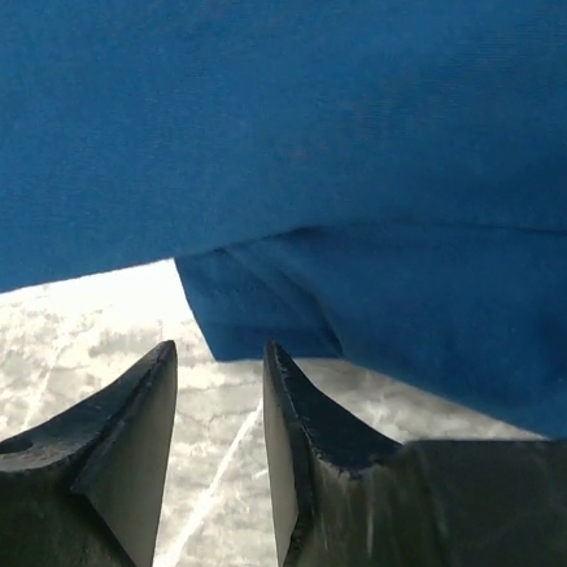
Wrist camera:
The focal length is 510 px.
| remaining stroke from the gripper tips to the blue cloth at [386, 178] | 4.2 cm |
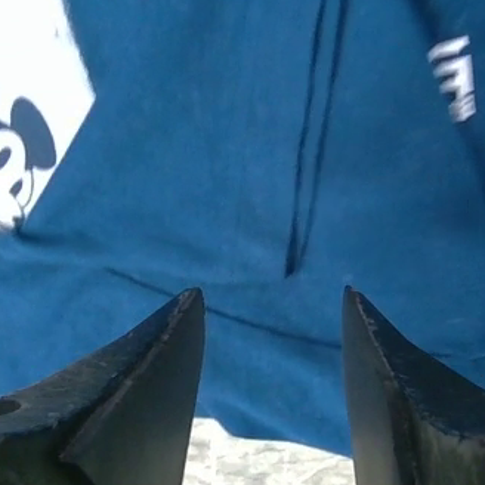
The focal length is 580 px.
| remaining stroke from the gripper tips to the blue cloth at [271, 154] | 6.0 cm |
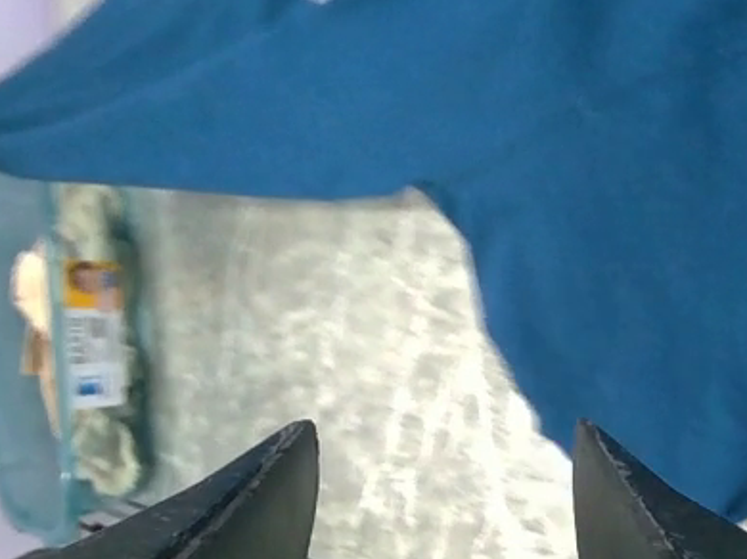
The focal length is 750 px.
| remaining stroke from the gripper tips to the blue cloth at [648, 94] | 16.8 cm |
